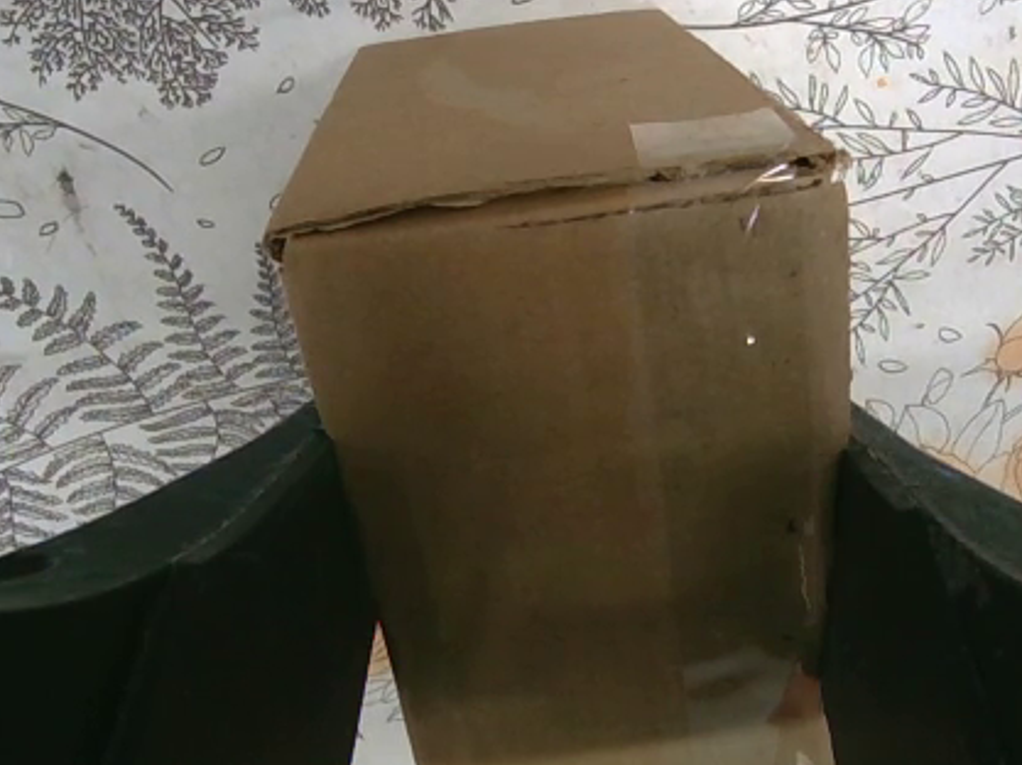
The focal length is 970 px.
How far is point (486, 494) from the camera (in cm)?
11.3
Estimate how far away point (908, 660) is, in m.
0.090
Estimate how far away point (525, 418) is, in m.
0.109
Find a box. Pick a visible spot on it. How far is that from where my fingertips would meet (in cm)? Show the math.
Where the fingertips would meet: at (594, 392), depth ~ 14.9 cm
Box: at (560, 241), depth ~ 10.1 cm
Ahead = object depth - fingertip depth = 10.1 - 14.9 = -4.8 cm
Right of the fingertips ~ -0.3 cm
Down from the fingertips ~ -2.2 cm
Distance = sqrt(ahead**2 + right**2 + down**2) = sqrt((-4.8)**2 + (-0.3)**2 + (-2.2)**2) = 5.3 cm
